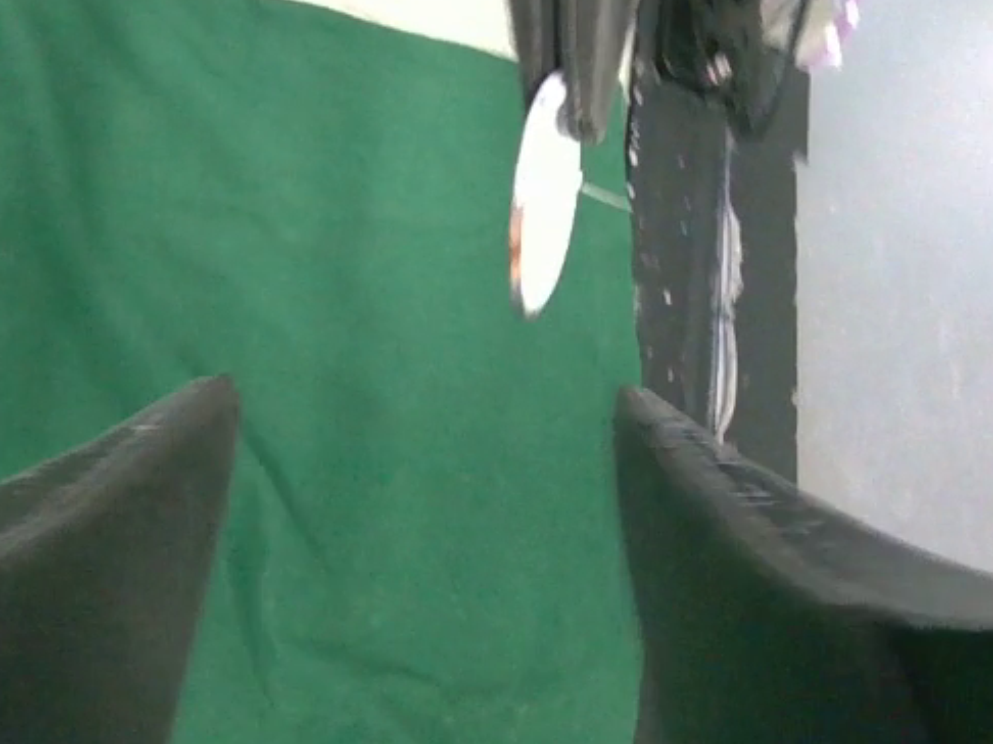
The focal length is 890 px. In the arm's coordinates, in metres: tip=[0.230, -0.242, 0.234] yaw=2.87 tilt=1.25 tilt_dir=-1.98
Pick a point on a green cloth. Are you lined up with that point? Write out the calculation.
Green cloth: at (17, 180)
Going straight down, the gripper lands at: (227, 513)
Offset right in the picture ≈ -0.093 m
Offset up in the picture ≈ 0.121 m
Picture right, in the arm's axes = (cos(yaw), sin(yaw)) = (cos(2.87), sin(2.87)) = (-0.963, 0.268)
Picture up, in the arm's axes = (-sin(yaw), cos(yaw)) = (-0.268, -0.963)
Move = offset right × picture right + offset up × picture up = -0.093 × (-0.963, 0.268) + 0.121 × (-0.268, -0.963) = (0.057, -0.141) m
New position = tip + move = (0.230, -0.242) + (0.057, -0.141) = (0.287, -0.383) m
Length of the move = √(0.057² + (-0.141)²) = 0.152 m
Lined up (within 0.02 m)? 0.152 ≥ 0.02, so no
